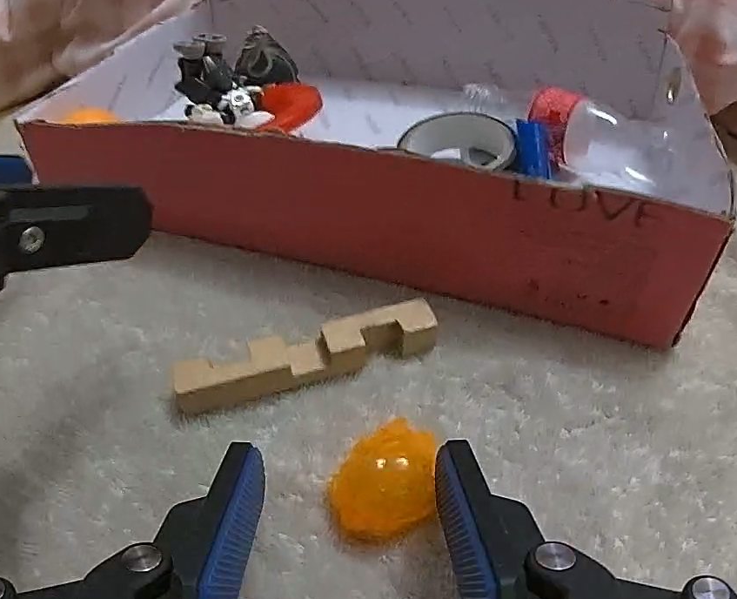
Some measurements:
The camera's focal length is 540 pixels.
1. 5cm: is the spot at pixel x=130, y=210 farther than that from the camera? (yes/no)
Yes.
2. Need depth of the spot at pixel x=206, y=350 from the camera. (in centimetres) Tell me briefly.
Depth: 16.1cm.
3. From where this photo was taken, how far away is the spot at pixel x=304, y=108 (centimetres)? Tell me briefly.
Roughly 21.0cm.
4. Say the depth of the spot at pixel x=365, y=451. (in centimetres) Tell me briefly.
It's 12.3cm away.
5. Between the spot at pixel x=206, y=350 and the spot at pixel x=109, y=429, how far is it (centimetres)? Tell me briefly.
approx 4.0cm
6. Judging by depth only, is the spot at pixel x=177, y=390 nearer to the viewer than the spot at pixel x=616, y=10? (yes/no)
Yes.
7. What distance separates the spot at pixel x=304, y=108 from the spot at pixel x=130, y=210 (centimetres)? Tell me briefly.
About 11.2cm.
